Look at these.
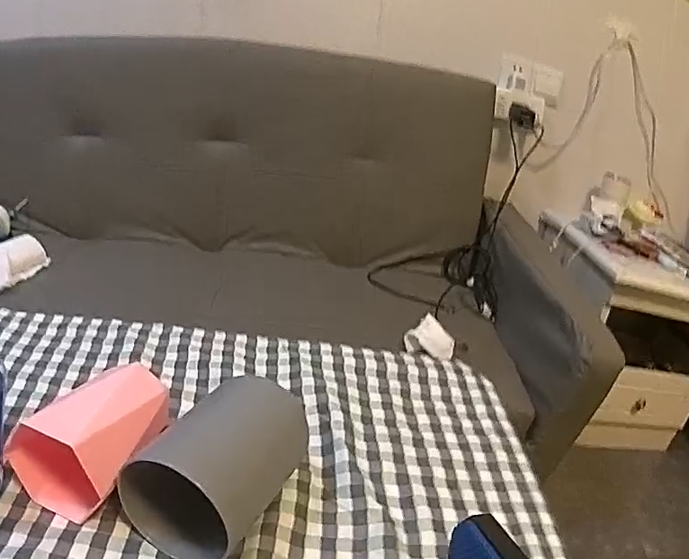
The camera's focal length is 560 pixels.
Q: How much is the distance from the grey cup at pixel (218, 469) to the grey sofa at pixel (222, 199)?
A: 0.956 meters
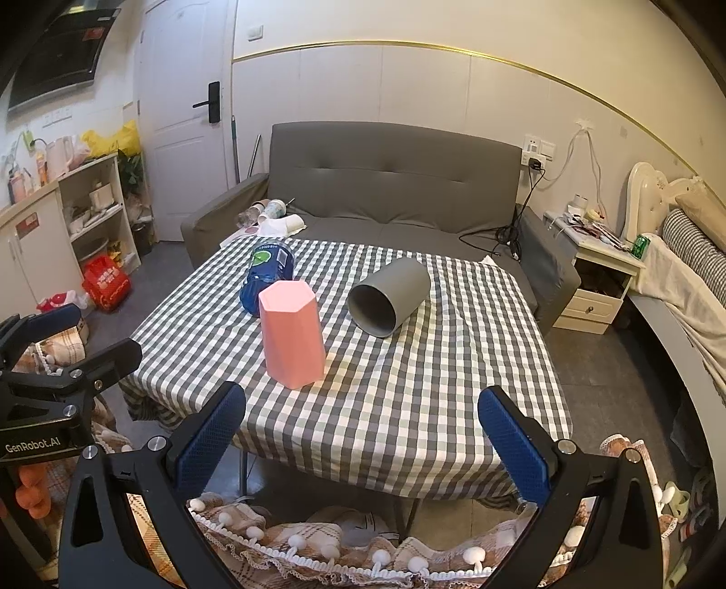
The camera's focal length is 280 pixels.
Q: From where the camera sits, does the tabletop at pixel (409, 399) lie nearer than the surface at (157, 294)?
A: yes
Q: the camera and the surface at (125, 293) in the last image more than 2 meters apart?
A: no
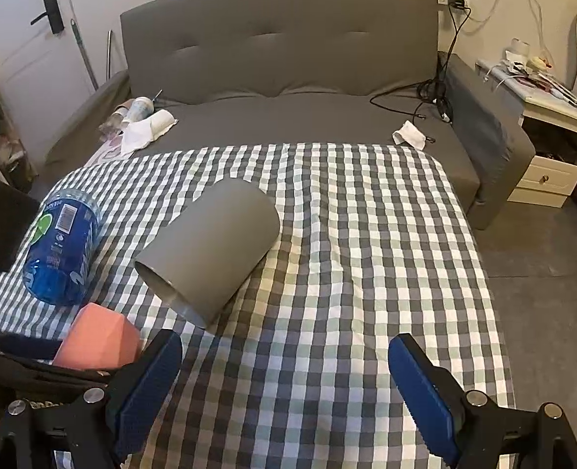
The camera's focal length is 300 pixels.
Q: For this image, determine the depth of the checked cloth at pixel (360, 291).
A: 0.225 meters
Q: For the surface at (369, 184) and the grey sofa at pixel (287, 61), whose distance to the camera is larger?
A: the grey sofa at pixel (287, 61)
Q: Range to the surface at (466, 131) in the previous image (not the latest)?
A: 1.029 meters
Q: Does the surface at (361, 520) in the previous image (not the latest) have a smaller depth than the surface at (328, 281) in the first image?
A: yes
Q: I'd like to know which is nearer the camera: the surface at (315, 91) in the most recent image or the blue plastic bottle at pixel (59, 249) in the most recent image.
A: the blue plastic bottle at pixel (59, 249) in the most recent image
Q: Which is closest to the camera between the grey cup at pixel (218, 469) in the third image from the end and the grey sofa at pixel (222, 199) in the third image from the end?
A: the grey cup
